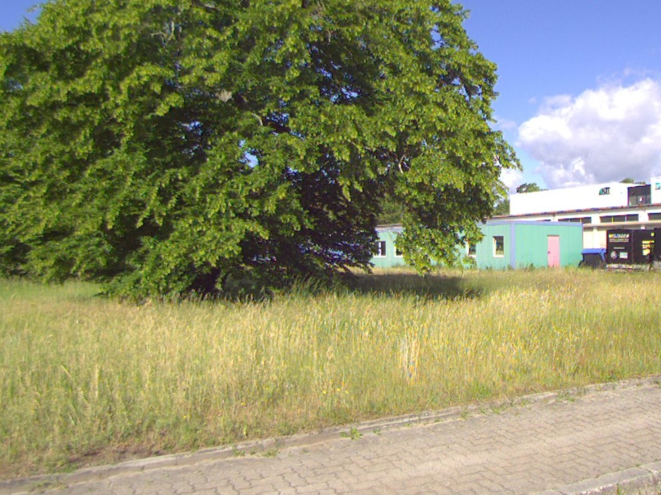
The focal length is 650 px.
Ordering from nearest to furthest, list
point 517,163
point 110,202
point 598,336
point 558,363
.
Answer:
1. point 558,363
2. point 598,336
3. point 110,202
4. point 517,163

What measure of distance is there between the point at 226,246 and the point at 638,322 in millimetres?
7907

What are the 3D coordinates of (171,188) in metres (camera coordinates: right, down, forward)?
(-3.92, -1.42, 16.63)

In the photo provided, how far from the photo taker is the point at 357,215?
772 inches

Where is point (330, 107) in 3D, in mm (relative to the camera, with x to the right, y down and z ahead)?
(35, -2639, 12724)

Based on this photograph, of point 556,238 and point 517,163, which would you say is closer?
point 517,163

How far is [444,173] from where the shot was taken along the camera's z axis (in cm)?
1271

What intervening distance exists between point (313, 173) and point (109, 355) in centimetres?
1360

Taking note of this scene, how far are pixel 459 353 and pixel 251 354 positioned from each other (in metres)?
2.28

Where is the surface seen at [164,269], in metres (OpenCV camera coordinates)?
(-3.94, 0.50, 16.05)

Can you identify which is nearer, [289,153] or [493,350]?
[493,350]

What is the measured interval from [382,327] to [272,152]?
266 inches

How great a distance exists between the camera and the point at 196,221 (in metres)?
13.4

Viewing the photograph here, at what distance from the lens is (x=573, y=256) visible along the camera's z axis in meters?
38.7

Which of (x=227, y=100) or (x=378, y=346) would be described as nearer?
(x=378, y=346)

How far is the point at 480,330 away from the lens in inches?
301

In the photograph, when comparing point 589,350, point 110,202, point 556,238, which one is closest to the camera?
point 589,350

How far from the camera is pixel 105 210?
15095 millimetres

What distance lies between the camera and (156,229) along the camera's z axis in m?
16.4

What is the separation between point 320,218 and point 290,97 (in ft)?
21.2

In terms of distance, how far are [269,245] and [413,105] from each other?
7163mm

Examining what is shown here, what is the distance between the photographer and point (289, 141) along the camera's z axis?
44.7 feet

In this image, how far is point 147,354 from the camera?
6454 millimetres
